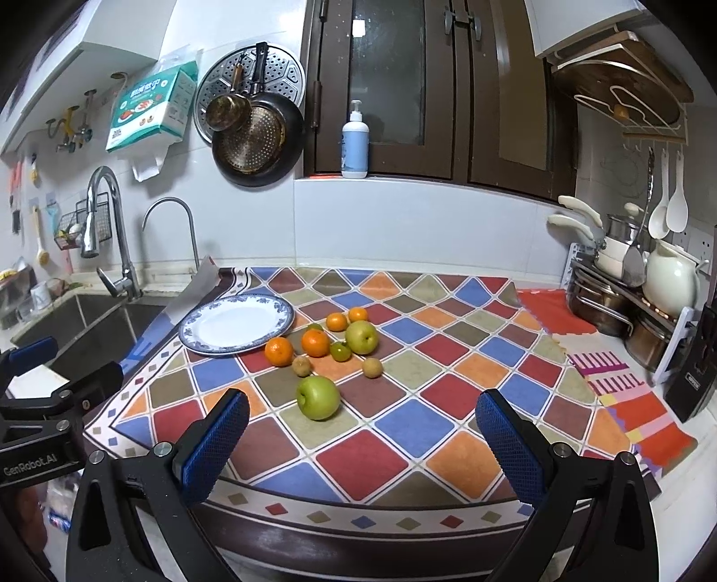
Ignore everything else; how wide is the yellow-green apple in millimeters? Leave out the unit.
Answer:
52
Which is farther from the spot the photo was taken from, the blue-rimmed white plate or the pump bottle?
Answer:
pump bottle
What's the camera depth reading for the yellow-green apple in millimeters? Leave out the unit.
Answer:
386
